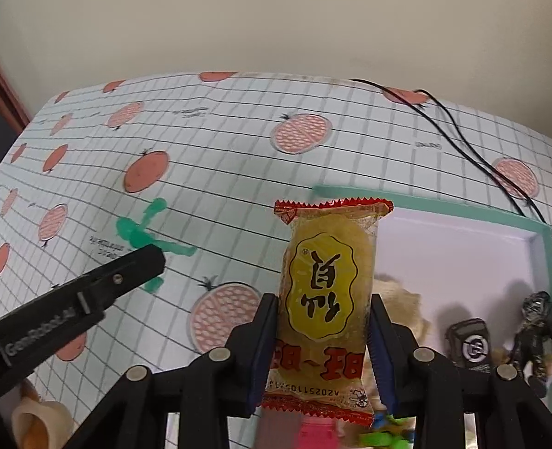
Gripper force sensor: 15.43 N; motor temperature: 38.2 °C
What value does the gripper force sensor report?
The gripper force sensor reports 15.43 N.
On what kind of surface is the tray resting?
The tray is resting on a table covered with a white, grid-patterned cloth.
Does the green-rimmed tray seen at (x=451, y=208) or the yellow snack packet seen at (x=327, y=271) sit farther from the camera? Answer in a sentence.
Between the green-rimmed tray seen at (x=451, y=208) and the yellow snack packet seen at (x=327, y=271), the object deeper in the scene is the green-rimmed tray.
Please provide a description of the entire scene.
A black gripper holds a shiny gold and red packet over a white tray with a green rim, which contains several small items. The tray rests on a table covered with a white cloth patterned with a grid and reddish circles. A green object lies on the cloth to the left, and a thin black cable runs across the upper right.
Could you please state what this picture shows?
The picture shows a black gripper holding a gold and red packet above a tray of assorted small items on a cloth-covered table.
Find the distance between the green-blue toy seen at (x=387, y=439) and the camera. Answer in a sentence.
In camera coordinates, the green-blue toy seen at (x=387, y=439) has a depth of 13.1 cm.
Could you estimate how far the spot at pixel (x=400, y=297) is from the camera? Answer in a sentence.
The camera is separated from the spot at pixel (x=400, y=297) by 18.2 cm.
